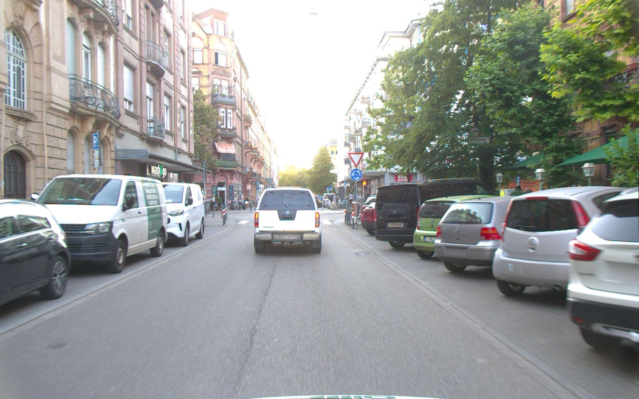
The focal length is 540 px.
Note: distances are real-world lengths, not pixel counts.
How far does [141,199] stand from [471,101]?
1693 cm

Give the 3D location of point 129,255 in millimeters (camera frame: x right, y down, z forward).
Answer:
(-4085, 1188, 11265)

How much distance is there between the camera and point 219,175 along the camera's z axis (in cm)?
6020

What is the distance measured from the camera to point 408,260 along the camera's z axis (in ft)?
43.4

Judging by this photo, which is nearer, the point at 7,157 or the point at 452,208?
the point at 452,208

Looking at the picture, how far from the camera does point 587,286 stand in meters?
4.97

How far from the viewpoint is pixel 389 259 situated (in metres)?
13.5

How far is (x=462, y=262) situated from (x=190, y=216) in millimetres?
9758

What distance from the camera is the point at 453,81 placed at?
25.2m

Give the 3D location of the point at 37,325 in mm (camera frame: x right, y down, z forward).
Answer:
(-3407, 1465, 6372)

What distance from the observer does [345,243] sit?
59.5ft

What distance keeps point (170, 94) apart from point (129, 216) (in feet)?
72.3

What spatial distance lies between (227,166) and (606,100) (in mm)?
49216

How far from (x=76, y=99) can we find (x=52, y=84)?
1441 millimetres

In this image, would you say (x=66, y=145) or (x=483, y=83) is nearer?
(x=66, y=145)

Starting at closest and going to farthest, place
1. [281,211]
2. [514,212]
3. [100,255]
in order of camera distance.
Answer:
[514,212] < [100,255] < [281,211]

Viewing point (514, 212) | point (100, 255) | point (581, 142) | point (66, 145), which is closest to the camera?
point (514, 212)

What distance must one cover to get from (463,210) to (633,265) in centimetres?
608

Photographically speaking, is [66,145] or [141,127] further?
[141,127]

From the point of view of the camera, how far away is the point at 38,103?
15.7 meters

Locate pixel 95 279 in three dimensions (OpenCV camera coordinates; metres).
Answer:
(-4.21, 1.46, 9.86)

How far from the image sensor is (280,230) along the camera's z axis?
13.9 metres

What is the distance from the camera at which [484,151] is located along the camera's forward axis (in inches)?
983
